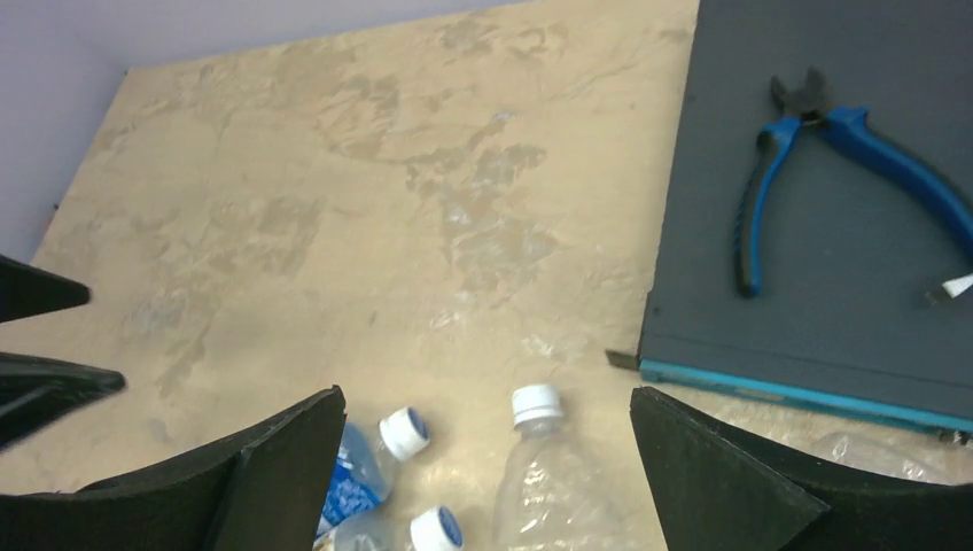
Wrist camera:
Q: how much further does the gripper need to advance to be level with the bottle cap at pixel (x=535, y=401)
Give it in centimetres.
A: around 9.2 centimetres
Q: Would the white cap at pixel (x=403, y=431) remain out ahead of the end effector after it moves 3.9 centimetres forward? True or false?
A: true
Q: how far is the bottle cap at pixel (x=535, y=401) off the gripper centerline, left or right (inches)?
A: 1.1 inches to the right
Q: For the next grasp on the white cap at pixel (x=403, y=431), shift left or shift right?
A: left
